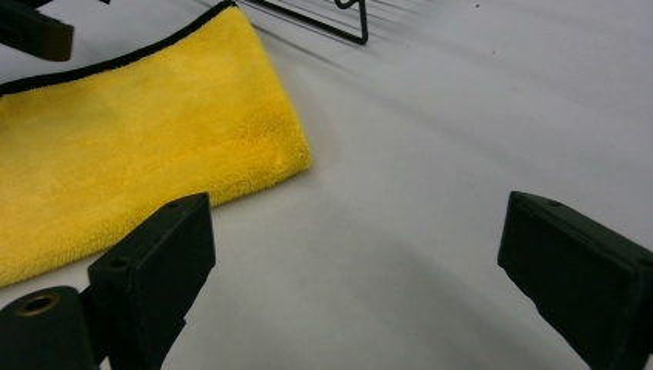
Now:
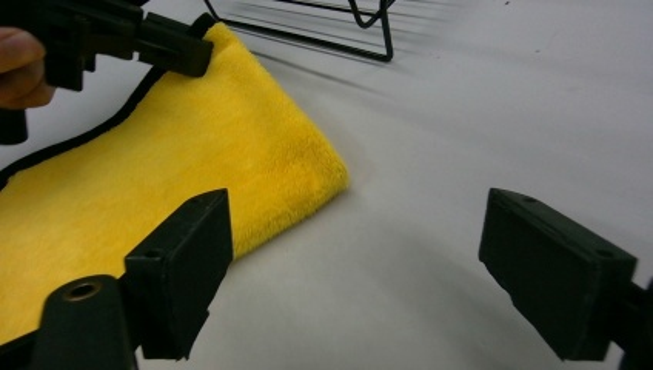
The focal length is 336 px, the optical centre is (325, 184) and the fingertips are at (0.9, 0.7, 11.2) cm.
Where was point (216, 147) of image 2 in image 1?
[195, 105]
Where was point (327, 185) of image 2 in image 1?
[288, 162]
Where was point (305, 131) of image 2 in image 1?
[281, 108]
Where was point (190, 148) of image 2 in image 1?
[172, 103]
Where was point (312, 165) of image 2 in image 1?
[279, 141]
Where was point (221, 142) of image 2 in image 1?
[201, 101]
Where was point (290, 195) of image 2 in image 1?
[253, 164]
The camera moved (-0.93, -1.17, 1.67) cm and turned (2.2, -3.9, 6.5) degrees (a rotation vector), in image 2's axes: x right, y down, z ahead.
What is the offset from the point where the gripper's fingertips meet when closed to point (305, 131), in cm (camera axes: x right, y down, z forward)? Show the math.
Same point in image 1: (281, 108)
Lens distortion: small
With the camera's turn undone = (281, 108) rotated by (-2.2, 3.9, -6.5) degrees = (297, 126)
Shift in x = 297 - 305 = -8 px, too small to triangulate
Estimated depth ~ 16.7 cm
Right of the camera = (x - centre x) * depth / focal length = (305 - 325) * 16.7 / 336 = -1.0 cm
Down from the camera = (y - centre y) * depth / focal length = (131 - 184) * 16.7 / 336 = -2.6 cm
Offset = (right, down, depth) - fingertips = (-1.0, -2.6, 16.7) - (0.9, 0.7, 11.2) = (-1.9, -3.3, 5.5) cm
If I closed now, would that point be between the fingertips? no
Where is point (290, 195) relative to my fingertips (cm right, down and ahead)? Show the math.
Same point in image 1: (253, 164)
Lens distortion: small
With the camera's turn undone = (253, 164) rotated by (-2.2, 3.9, -6.5) degrees = (276, 184)
Shift in x = 276 - 290 = -14 px
Pixels from centre = 276 - 325 = -49 px
Depth = (focal length * move right - pixels from centre * move ahead) / shift = (336 * (-0.93) - (-49) * 1.67) / (-14) = (-312.48 - (-81.83)) / (-14) = -230.65 / (-14) = 16.5 cm
Right of the camera = (x - centre x) * depth / focal length = (290 - 325) * 16.5 / 336 = -1.7 cm
Down from the camera = (y - centre y) * depth / focal length = (195 - 184) * 16.5 / 336 = 0.5 cm
Offset = (right, down, depth) - fingertips = (-1.7, 0.5, 16.5) - (0.9, 0.7, 11.2) = (-2.6, -0.2, 5.3) cm
If I closed now, would that point be between the fingertips? no
